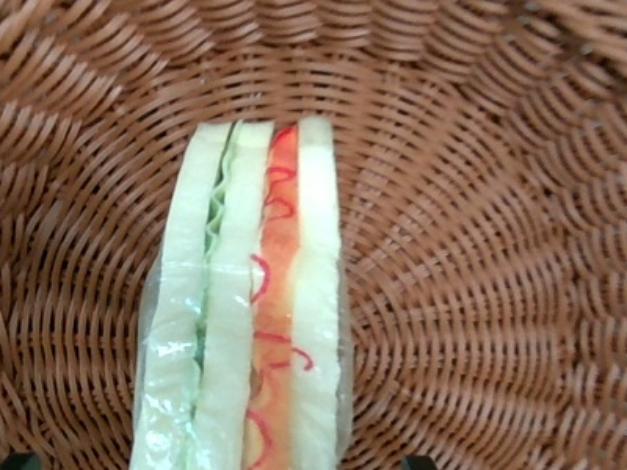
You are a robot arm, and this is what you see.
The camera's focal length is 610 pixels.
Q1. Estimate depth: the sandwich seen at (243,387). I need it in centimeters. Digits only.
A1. 14.7

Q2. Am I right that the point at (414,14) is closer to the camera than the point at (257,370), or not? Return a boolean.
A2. false

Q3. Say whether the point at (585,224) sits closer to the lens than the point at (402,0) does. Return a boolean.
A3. false

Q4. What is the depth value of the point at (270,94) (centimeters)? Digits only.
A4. 22.1

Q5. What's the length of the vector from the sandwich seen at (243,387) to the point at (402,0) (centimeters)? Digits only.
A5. 13.0

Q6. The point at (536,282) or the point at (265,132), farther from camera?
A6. point at (536,282)

